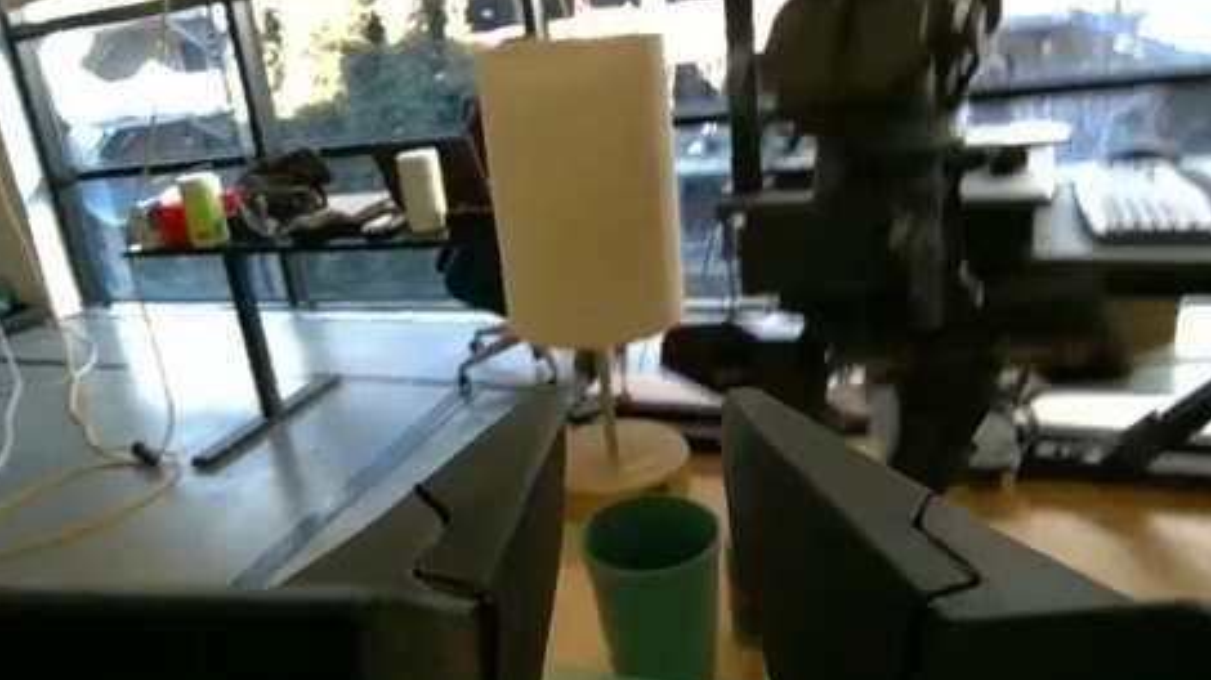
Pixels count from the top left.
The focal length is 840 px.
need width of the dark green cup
About 7.1 cm.
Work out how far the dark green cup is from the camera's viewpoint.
About 53.7 cm.
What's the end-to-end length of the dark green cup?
About 10.7 cm.
